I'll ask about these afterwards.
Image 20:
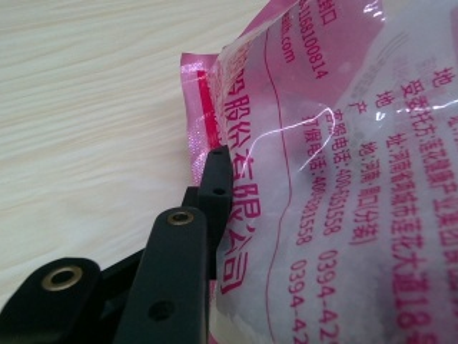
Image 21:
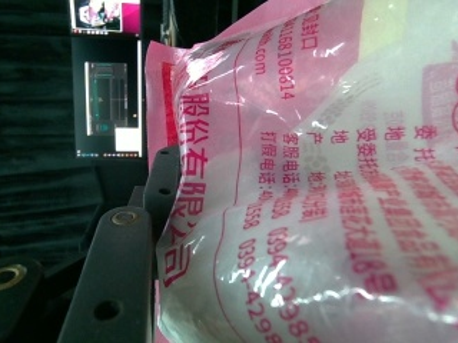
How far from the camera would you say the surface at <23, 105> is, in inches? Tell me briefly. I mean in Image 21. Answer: Estimated at 75.8 inches.
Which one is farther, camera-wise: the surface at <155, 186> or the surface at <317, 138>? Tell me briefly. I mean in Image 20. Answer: The surface at <155, 186>.
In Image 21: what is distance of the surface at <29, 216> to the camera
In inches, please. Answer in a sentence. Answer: That's 80.0 inches.
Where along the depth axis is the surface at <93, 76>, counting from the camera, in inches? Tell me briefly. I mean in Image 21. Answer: 67.5 inches or so.
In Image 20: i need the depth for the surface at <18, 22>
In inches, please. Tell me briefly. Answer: About 9.1 inches from the camera.
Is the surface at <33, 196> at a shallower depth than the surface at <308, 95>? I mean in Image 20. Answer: no
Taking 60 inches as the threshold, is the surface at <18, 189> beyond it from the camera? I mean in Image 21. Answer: yes
